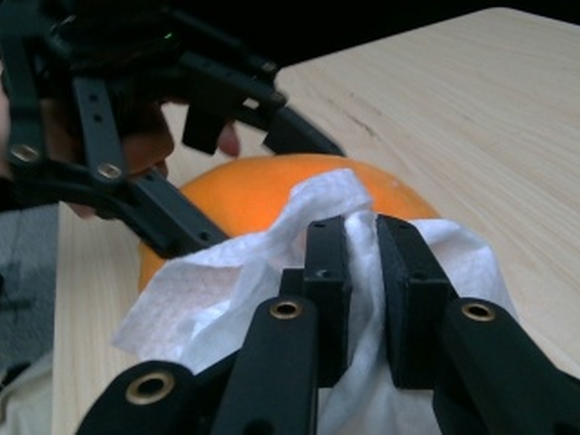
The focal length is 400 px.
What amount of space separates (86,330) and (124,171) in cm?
14.8

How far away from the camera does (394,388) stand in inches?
3.08

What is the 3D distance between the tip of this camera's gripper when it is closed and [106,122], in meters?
0.095

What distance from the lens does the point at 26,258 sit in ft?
4.537

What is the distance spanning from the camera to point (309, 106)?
40.3cm

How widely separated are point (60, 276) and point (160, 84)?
0.168 metres

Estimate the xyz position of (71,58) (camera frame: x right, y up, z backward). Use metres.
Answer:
(-0.080, 0.059, -0.151)

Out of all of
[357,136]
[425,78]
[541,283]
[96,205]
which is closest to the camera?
[96,205]

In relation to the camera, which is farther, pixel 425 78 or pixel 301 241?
pixel 425 78

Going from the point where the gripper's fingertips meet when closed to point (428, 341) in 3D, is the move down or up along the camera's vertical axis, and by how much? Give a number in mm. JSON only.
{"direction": "down", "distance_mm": 17}

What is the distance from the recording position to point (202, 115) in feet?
0.633

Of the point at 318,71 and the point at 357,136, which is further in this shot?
the point at 318,71

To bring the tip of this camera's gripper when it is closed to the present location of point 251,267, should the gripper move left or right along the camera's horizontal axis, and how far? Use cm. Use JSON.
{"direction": "left", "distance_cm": 2.6}

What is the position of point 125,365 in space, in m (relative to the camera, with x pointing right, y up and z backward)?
(-0.085, -0.078, -0.213)

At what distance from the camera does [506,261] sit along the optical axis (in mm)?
218

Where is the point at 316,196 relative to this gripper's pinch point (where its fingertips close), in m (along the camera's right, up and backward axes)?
(-0.009, 0.012, -0.002)

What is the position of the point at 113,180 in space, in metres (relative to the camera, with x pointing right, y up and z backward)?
(-0.055, 0.012, -0.128)

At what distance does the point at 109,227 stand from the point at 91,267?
4.0 centimetres

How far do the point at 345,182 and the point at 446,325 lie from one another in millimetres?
66

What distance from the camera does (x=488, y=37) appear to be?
472 millimetres

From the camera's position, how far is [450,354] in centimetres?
6.2

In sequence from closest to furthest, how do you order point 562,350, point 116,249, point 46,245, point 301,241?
point 301,241
point 562,350
point 116,249
point 46,245

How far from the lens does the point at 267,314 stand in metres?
0.068

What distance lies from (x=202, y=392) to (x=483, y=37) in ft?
1.799

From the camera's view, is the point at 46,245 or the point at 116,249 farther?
the point at 46,245

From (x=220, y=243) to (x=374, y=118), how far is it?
29.6 cm

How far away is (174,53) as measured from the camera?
177 millimetres
